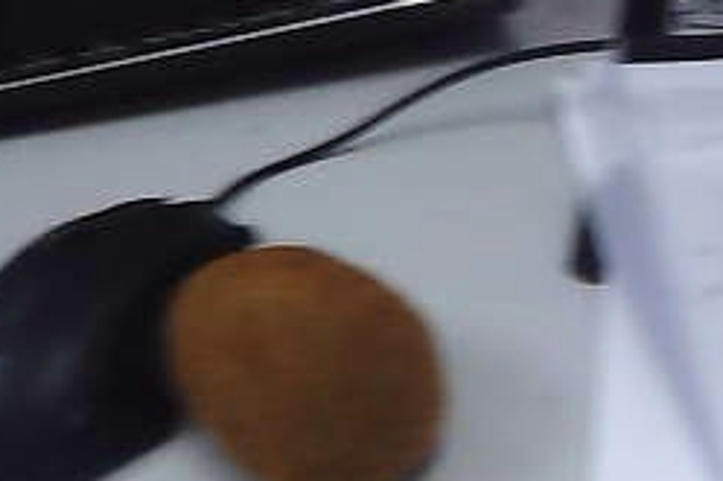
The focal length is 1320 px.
Seen from the camera, in which direction would pushing the brown fuzzy kiwi sideways never bring it nearer to the all-black matte wired mouse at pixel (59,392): left or right? Answer: right
Does the all-black matte wired mouse fall inside the right half of the frame? Answer: no
